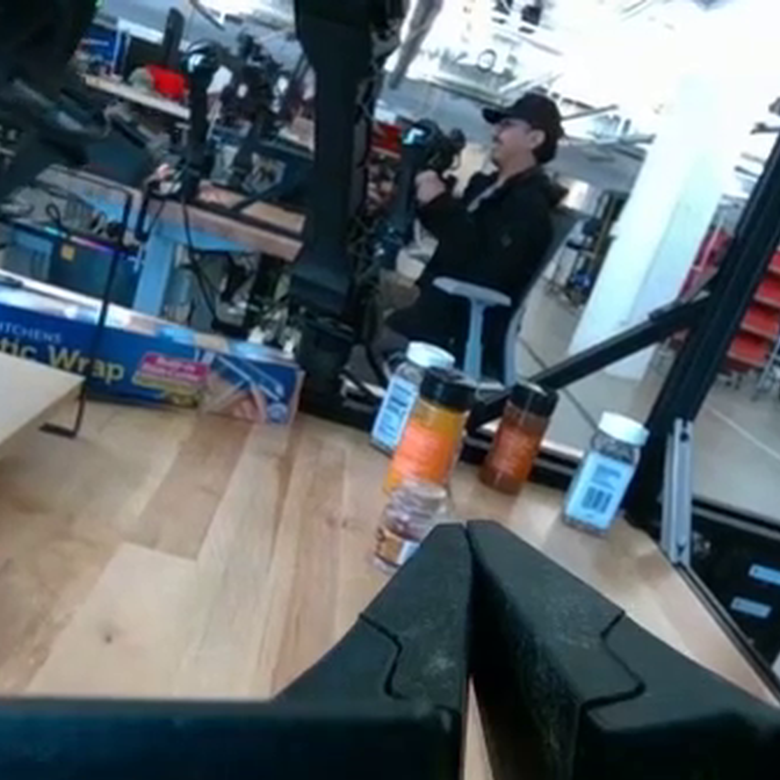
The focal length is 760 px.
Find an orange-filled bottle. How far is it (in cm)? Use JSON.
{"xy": [504, 474], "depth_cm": 72.7}
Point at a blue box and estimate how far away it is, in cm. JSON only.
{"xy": [163, 363], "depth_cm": 64.9}
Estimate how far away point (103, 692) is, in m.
0.328
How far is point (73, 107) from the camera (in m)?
0.377
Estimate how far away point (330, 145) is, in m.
0.617
